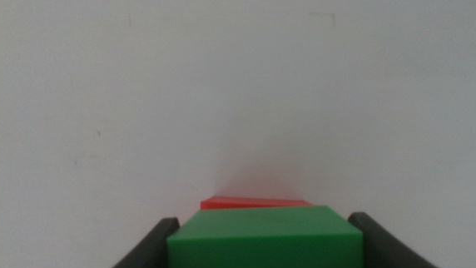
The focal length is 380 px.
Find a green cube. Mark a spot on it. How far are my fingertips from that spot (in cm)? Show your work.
Where the fingertips would meet: pixel (272, 242), depth ≈ 11.9 cm
Green cube: pixel (251, 253), depth ≈ 9.8 cm
Ahead = object depth − fingertip depth = 9.8 − 11.9 = -2.1 cm
Right of the fingertips ≈ -0.6 cm
Down from the fingertips ≈ -0.2 cm
Distance = √(ahead² + right² + down²) = √((-2.1)² + (-0.6)² + (-0.2)²) = 2.2 cm
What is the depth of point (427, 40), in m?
0.211
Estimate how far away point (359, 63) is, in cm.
21.0
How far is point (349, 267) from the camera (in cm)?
10.0
